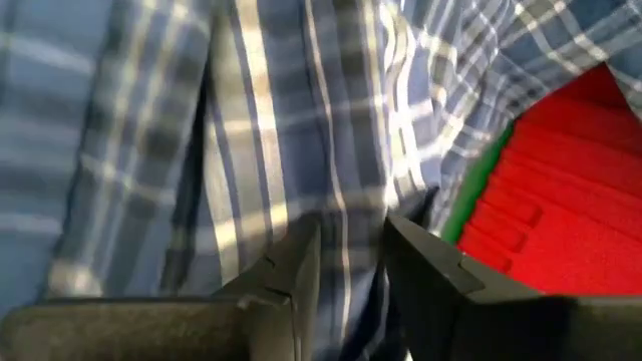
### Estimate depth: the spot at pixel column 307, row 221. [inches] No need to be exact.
4

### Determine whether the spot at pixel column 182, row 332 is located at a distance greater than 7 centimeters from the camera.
no

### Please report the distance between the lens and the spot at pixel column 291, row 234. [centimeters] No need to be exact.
9

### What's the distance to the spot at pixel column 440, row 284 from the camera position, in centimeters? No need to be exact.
7

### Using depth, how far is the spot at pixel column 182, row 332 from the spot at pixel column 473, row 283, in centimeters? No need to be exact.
5

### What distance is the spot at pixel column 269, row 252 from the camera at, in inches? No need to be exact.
3

